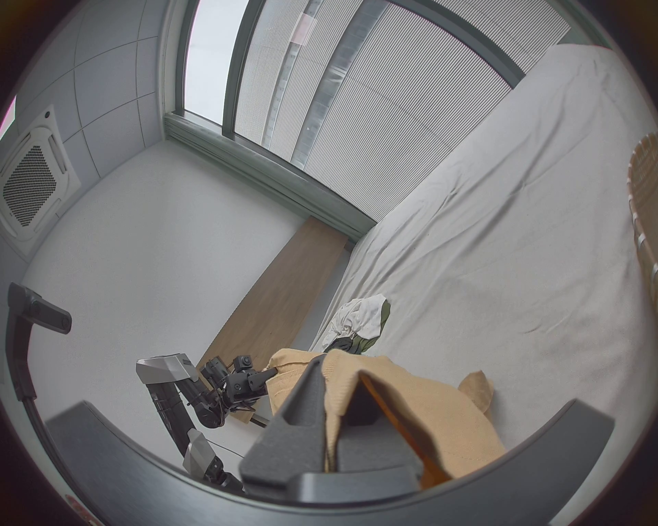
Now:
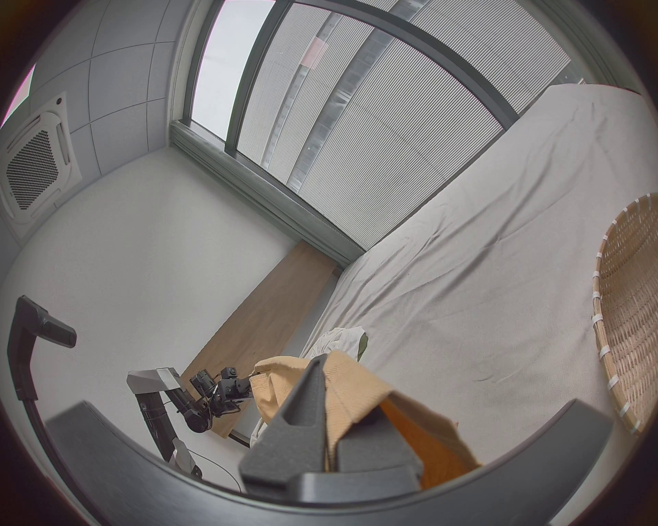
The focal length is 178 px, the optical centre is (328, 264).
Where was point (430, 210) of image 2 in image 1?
[444, 171]
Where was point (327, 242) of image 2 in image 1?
[337, 216]
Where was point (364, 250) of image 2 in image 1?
[375, 221]
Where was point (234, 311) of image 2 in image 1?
[248, 293]
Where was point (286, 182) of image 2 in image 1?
[289, 160]
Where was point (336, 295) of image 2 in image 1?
[350, 269]
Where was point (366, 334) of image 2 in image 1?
[388, 301]
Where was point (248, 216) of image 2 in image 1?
[254, 198]
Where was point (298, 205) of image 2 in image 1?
[304, 180]
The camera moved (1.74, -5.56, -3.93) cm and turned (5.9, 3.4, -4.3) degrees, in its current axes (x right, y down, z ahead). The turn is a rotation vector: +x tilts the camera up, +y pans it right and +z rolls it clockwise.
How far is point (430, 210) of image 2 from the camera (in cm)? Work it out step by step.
Match in image 1: (444, 171)
Lens distortion: too large to triangulate
Estimated depth ≈ 82.0 cm
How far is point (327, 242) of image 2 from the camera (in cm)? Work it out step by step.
Match in image 1: (337, 216)
Lens distortion: small
Corrected for the turn = (337, 216) rotated by (-5.9, -3.4, 4.3) degrees = (329, 236)
Shift in y = 236 - 242 = -6 px, too small to triangulate
Estimated depth ≈ 146.9 cm
